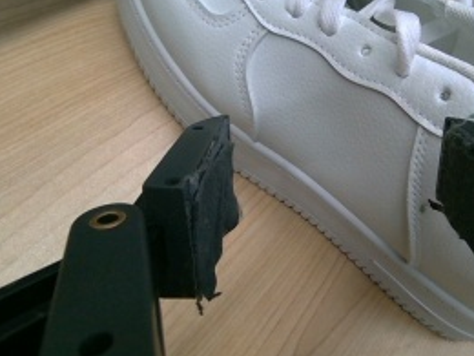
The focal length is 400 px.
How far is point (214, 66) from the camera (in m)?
0.163
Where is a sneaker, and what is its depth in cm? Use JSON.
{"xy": [287, 39], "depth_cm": 15.2}
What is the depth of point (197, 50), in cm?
16.4
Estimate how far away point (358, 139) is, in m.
0.147
